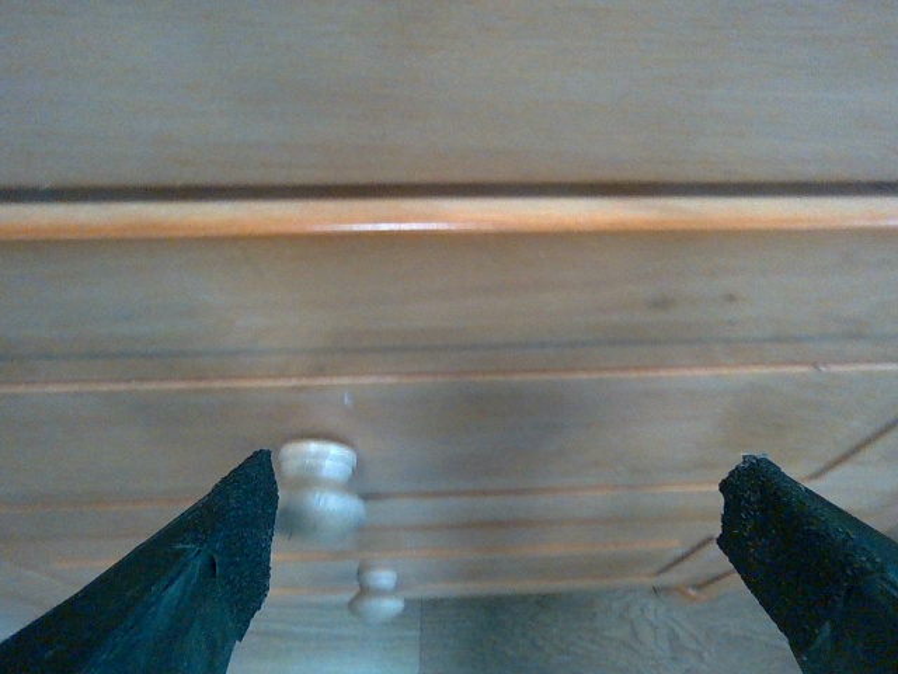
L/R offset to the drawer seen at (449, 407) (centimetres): left: 0.8
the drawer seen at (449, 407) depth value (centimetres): 11.8
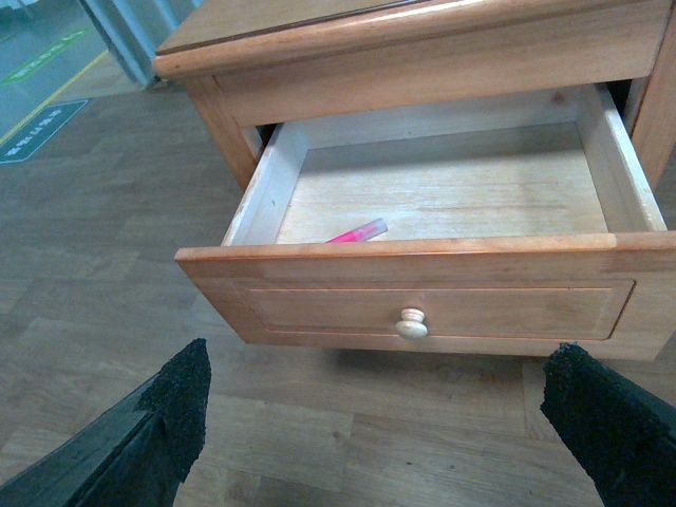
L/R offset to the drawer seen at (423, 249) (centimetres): right: 4.5
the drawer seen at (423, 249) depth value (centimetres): 27.0
